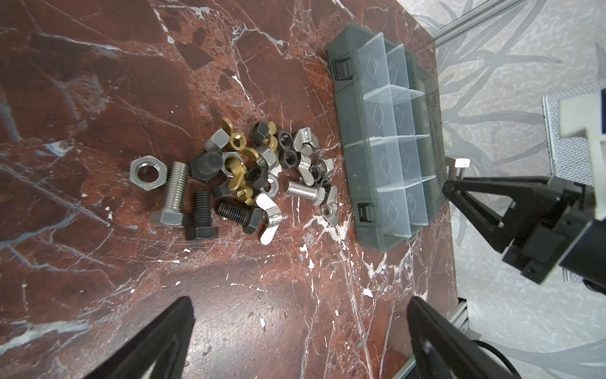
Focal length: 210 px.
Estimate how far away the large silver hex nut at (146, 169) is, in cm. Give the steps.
Physical size ≈ 2.4 cm
Opposite edges: (142, 157), (153, 188)
Size in pixels = √((153 - 142)² + (188 - 157)²) = 33 px
Depth = focal length × physical size / size in pixels = 210 × 2.4 / 33 = 15.3 cm
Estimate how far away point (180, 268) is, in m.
0.184
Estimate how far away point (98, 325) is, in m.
0.151
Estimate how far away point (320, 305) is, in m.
0.279
